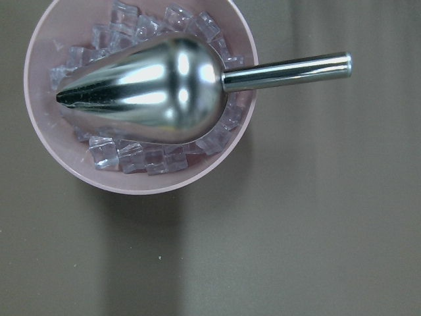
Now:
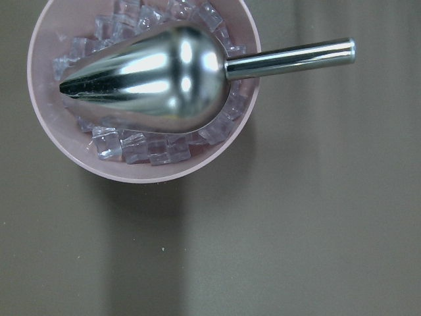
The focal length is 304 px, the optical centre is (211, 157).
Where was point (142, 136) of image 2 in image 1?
[139, 146]
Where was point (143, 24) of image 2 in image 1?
[140, 33]
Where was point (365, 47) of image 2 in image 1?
[362, 56]
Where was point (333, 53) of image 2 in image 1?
[329, 67]
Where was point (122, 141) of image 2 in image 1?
[118, 150]
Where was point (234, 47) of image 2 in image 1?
[231, 58]
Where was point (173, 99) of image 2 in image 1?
[170, 111]
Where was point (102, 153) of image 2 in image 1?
[98, 163]
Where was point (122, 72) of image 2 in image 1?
[119, 83]
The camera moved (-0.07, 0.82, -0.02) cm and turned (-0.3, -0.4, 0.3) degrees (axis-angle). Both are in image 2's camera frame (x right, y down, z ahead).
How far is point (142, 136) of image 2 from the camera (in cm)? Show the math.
In image 1: (139, 146)
Lens distortion: small
Corrected for the turn = (139, 146) rotated by (0.3, 0.4, -0.3) degrees = (141, 145)
Shift in y = 145 - 136 = 9 px, too small to triangulate
Depth by eye ~ 29.6 cm
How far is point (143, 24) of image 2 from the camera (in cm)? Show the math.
In image 1: (140, 33)
Lens distortion: small
Corrected for the turn = (140, 33) rotated by (0.3, 0.4, -0.3) degrees = (141, 32)
Shift in y = 32 - 24 = 8 px, too small to triangulate
Depth by eye ~ 29.8 cm
